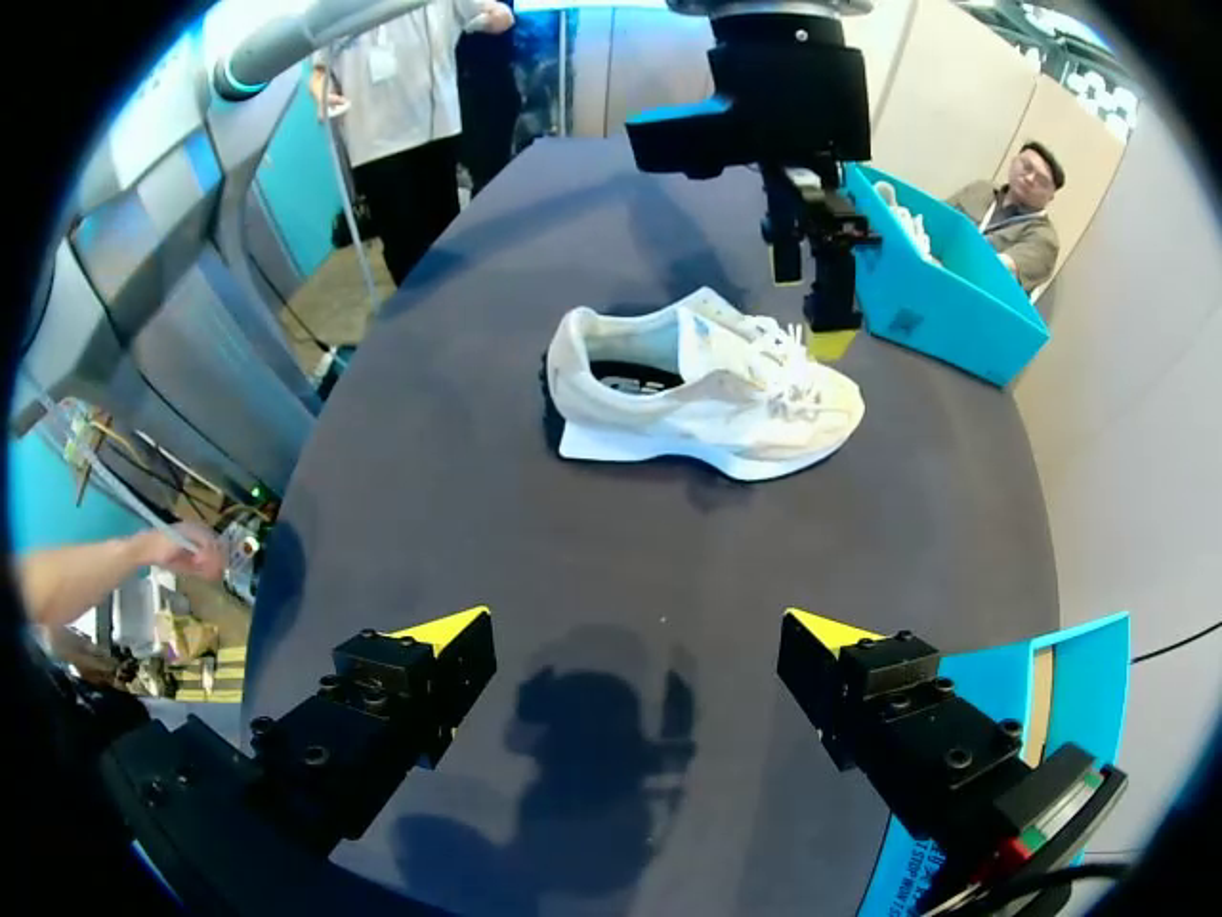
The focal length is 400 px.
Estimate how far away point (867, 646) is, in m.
0.077
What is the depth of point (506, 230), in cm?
50.4
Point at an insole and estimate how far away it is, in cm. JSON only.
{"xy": [625, 377], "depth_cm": 33.5}
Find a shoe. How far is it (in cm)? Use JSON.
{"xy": [701, 381], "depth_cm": 26.2}
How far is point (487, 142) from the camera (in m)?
1.586
